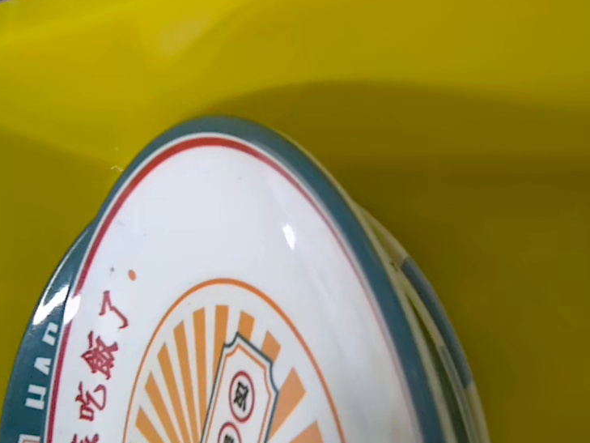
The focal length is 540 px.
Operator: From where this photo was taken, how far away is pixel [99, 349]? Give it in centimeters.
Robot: 19.4 cm.
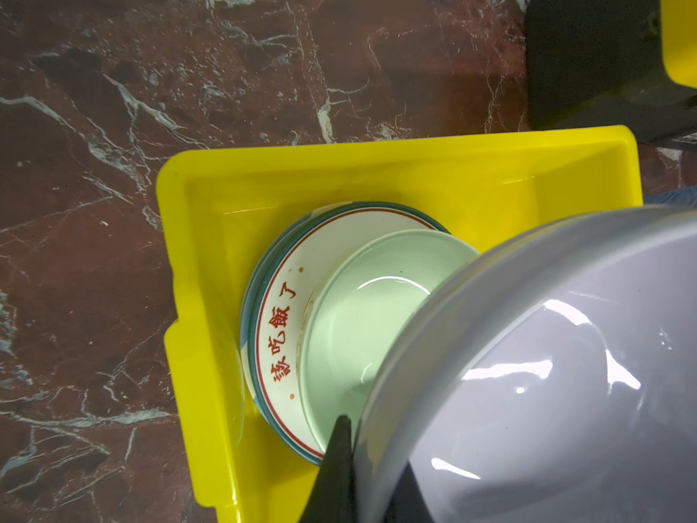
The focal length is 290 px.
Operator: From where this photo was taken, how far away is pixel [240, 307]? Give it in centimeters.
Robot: 24.0 cm.
